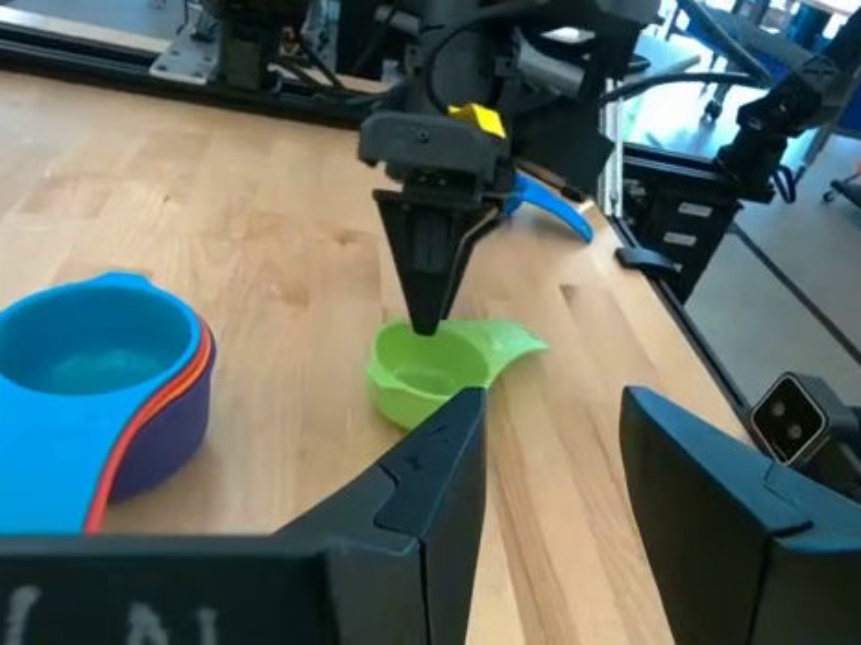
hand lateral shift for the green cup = Left 2.1 inches.
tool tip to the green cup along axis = 8.6 inches.
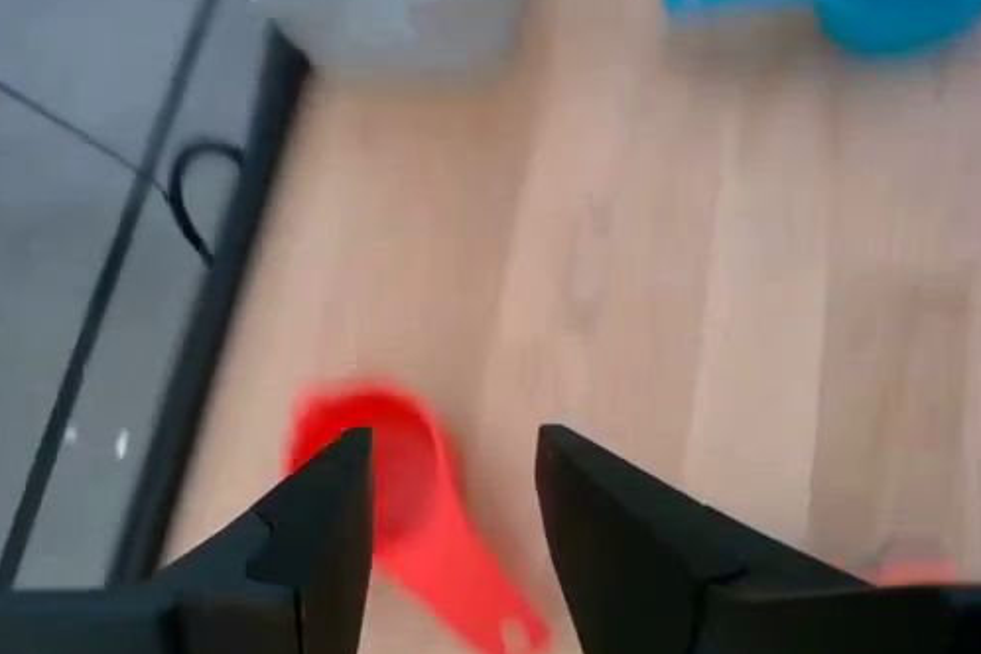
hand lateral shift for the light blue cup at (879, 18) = Right 7.5 inches.
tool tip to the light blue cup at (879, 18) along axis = 8.0 inches.
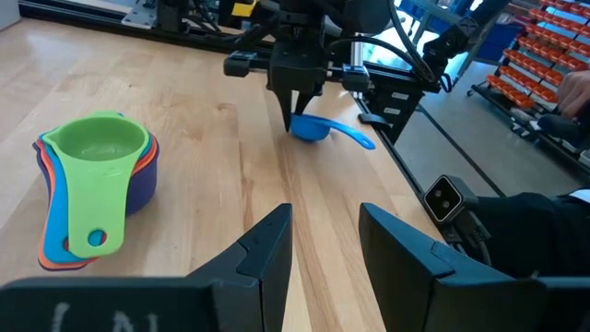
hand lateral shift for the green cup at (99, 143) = Left 7.3 inches.
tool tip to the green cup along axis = 6.1 inches.
